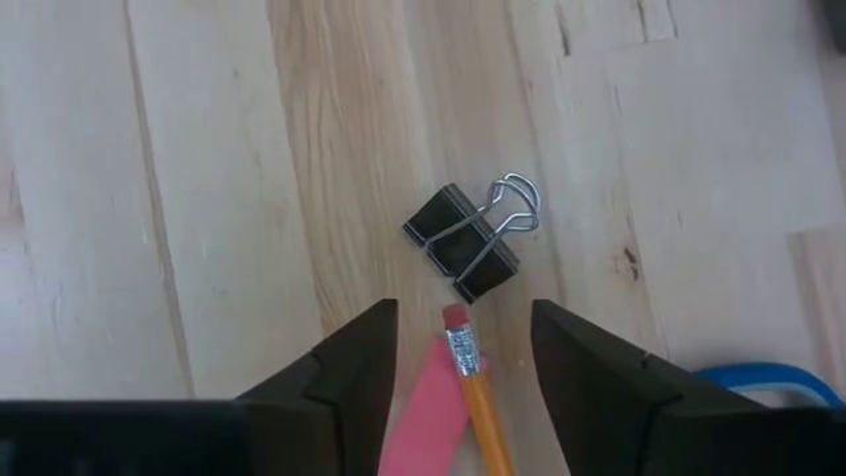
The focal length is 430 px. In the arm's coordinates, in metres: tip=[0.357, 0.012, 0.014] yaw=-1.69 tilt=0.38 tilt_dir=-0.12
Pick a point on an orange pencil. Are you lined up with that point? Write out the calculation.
Orange pencil: pixel (456, 323)
Where the gripper would land: (458, 301)
Error right in the image ~ -0.001 m
Error up in the image ~ -0.006 m
Image right, in the arm's axes = (cos(yaw), sin(yaw)) = (cos(-1.69), sin(-1.69)) = (-0.119, -0.993)
Image up, in the arm's axes = (-sin(yaw), cos(yaw)) = (0.993, -0.119)
Move = error right * image right + error up * image up = -0.001 * (-0.119, -0.993) + (-0.006) * (0.993, -0.119) = (-0.006, 0.002) m
Target = tip + move = (0.357, 0.012) + (-0.006, 0.002) = (0.351, 0.014) m
Length of the move = sqrt((-0.006)**2 + 0.002**2) = 0.006 m
Lined up (within 0.02 m)? 0.006 < 0.02, so yes
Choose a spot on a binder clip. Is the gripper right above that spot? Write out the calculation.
Binder clip: pixel (447, 229)
Where the gripper would land: (458, 301)
Error right in the image ~ -0.005 m
Error up in the image ~ 0.022 m
Image right, in the arm's axes = (cos(yaw), sin(yaw)) = (cos(-1.69), sin(-1.69)) = (-0.119, -0.993)
Image up, in the arm's axes = (-sin(yaw), cos(yaw)) = (0.993, -0.119)
Move = error right * image right + error up * image up = -0.005 * (-0.119, -0.993) + 0.022 * (0.993, -0.119) = (0.022, 0.002) m
Target = tip + move = (0.357, 0.012) + (0.022, 0.002) = (0.379, 0.014) m
Length of the move = sqrt(0.022**2 + 0.002**2) = 0.022 m
Lined up (within 0.02 m)? 0.022 >= 0.02, so no
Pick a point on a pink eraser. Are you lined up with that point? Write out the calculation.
Pink eraser: pixel (421, 444)
Where the gripper would land: (458, 301)
Error right in the image ~ -0.012 m
Error up in the image ~ -0.044 m
Image right, in the arm's axes = (cos(yaw), sin(yaw)) = (cos(-1.69), sin(-1.69)) = (-0.119, -0.993)
Image up, in the arm's axes = (-sin(yaw), cos(yaw)) = (0.993, -0.119)
Move = error right * image right + error up * image up = -0.012 * (-0.119, -0.993) + (-0.044) * (0.993, -0.119) = (-0.042, 0.017) m
Target = tip + move = (0.357, 0.012) + (-0.042, 0.017) = (0.315, 0.029) m
Length of the move = sqrt((-0.042)**2 + 0.017**2) = 0.045 m
Lined up (within 0.02 m)? 0.045 >= 0.02, so no
